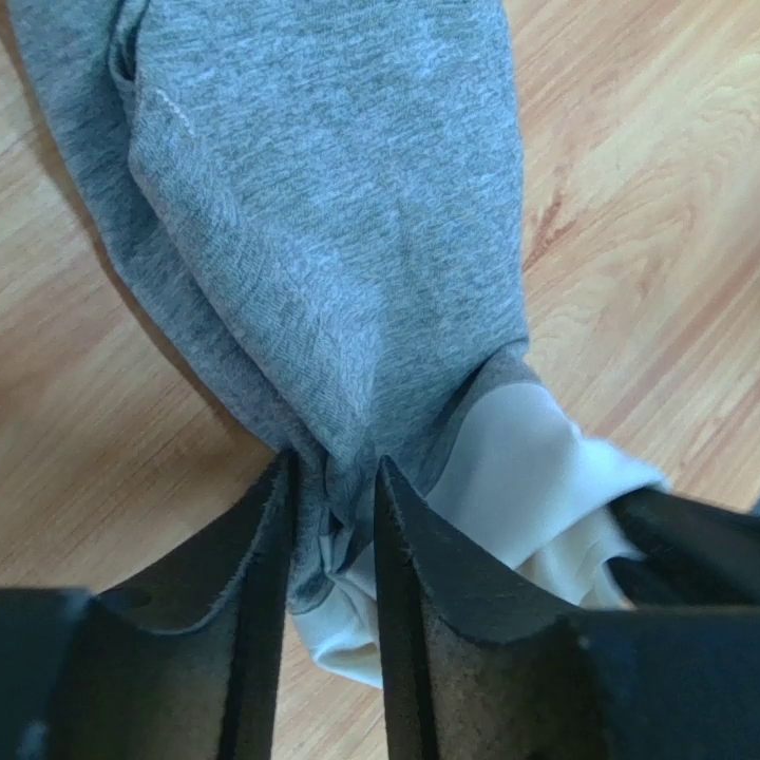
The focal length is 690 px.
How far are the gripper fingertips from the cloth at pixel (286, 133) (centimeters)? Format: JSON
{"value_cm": 7.1}
